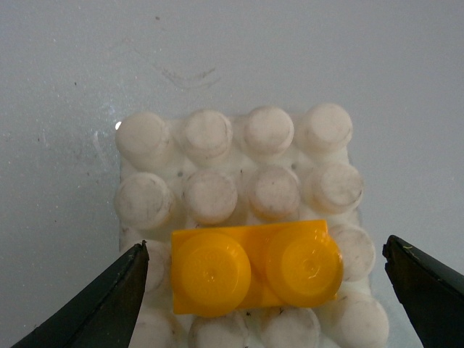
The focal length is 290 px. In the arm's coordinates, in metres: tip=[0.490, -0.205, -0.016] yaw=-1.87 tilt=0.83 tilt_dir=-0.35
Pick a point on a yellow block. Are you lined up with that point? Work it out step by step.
Yellow block: pixel (255, 266)
Spot straight below the gripper: (256, 239)
Gap right in the image ≈ 0.000 m
Gap up in the image ≈ -0.009 m
Image right, in the arm's axes = (cos(yaw), sin(yaw)) = (cos(-1.87), sin(-1.87)) = (-0.295, -0.956)
Image up, in the arm's axes = (-sin(yaw), cos(yaw)) = (0.956, -0.295)
Move = gap right × image right + gap up × image up = 0.000 × (-0.295, -0.956) + (-0.009) × (0.956, -0.295) = (-0.009, 0.003) m
Target = tip + move = (0.490, -0.205) + (-0.009, 0.003) = (0.481, -0.202) m
Length of the move = √((-0.009)² + 0.003²) = 0.009 m
Lined up (within 0.02 m)? 0.009 < 0.02, so yes
